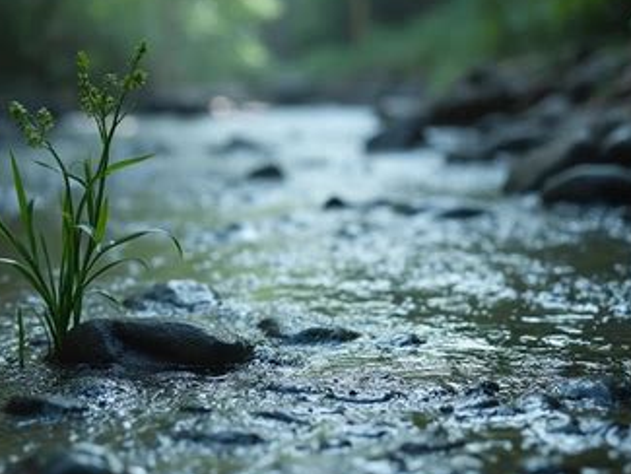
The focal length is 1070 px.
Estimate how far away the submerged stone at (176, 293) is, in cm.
356.0
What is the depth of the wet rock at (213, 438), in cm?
214.3
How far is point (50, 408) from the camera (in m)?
2.322
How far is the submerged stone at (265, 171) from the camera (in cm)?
771.9
